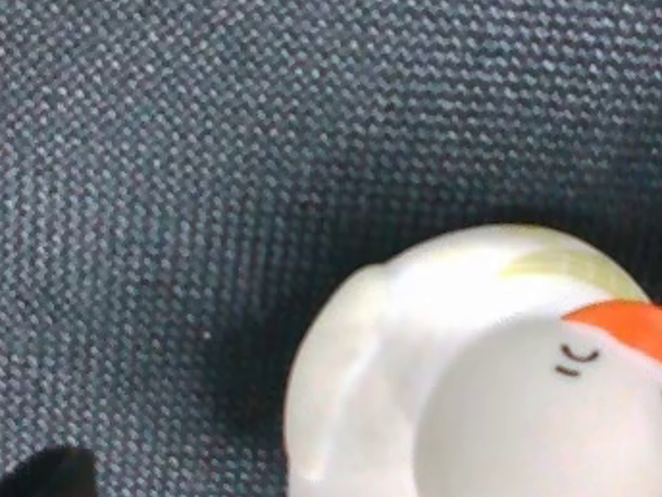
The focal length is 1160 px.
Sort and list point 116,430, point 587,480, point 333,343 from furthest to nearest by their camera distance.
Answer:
1. point 116,430
2. point 333,343
3. point 587,480

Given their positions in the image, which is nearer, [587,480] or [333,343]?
[587,480]

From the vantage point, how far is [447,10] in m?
0.134

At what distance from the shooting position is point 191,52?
0.452ft

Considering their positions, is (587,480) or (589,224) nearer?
(587,480)

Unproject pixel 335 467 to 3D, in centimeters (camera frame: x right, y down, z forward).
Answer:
(0.1, 2.4, 12.9)

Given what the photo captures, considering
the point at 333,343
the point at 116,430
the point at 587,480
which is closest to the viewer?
the point at 587,480

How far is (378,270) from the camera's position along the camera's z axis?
5.22 inches

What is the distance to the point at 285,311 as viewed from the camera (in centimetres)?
14.8

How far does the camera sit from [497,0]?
0.438 ft

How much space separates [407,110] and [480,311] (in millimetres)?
30

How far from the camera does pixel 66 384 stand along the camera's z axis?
0.153 m

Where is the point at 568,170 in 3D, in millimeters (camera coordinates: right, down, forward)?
(29, -9, 140)

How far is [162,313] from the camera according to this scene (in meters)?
0.150

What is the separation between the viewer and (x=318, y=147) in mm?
141

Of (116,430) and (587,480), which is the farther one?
(116,430)

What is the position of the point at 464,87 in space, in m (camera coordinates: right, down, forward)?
(0.016, -0.019, 0.138)

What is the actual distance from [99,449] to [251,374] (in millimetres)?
23

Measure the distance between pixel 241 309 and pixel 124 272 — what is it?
0.015 m

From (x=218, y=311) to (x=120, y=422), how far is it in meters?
0.020

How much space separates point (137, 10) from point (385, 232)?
3.9cm

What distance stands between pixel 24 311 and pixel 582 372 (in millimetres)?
74

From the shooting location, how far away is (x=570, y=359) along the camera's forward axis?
112 mm
